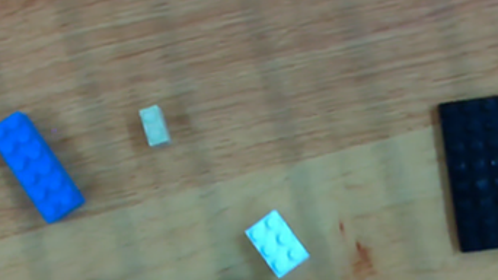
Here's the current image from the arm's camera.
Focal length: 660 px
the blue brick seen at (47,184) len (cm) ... 4.8
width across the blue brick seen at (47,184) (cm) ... 1.7
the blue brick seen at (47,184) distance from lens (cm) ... 27.5
